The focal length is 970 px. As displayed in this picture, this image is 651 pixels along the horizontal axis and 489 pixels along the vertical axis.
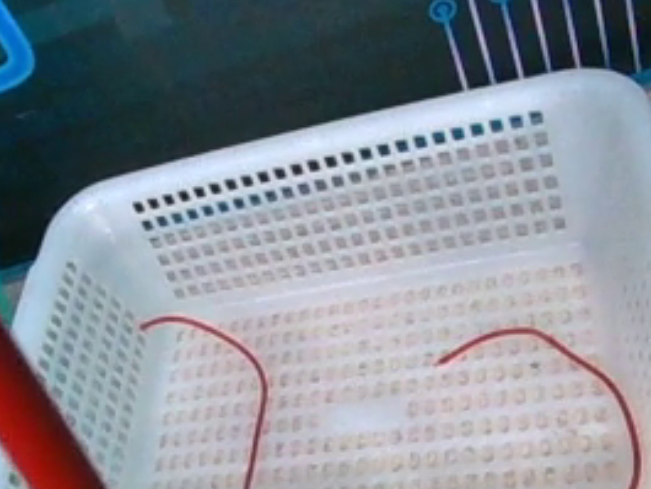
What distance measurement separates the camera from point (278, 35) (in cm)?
63.3

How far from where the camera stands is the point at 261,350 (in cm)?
59.5

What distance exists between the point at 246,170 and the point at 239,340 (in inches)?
4.36

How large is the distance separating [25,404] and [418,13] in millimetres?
609

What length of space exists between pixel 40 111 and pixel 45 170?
5.4 centimetres

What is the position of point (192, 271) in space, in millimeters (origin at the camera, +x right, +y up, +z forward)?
(-87, -17, 618)

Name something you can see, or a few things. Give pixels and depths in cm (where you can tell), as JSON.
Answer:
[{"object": "red cable", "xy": [23, 409]}, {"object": "white basket", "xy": [342, 163], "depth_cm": 56.3}]

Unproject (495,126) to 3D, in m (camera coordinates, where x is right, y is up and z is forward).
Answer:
(0.090, 0.064, 0.539)

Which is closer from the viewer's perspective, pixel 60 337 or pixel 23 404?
pixel 23 404

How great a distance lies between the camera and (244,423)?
22.15 inches

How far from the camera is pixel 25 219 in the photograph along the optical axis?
2.387ft

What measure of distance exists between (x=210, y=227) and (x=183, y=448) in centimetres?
13.6

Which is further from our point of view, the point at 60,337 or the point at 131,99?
the point at 131,99

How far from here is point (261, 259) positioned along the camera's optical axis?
607mm

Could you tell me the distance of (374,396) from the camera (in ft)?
1.801

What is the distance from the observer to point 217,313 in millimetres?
625

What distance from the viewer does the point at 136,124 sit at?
2.209 feet

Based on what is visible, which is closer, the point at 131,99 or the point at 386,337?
the point at 386,337
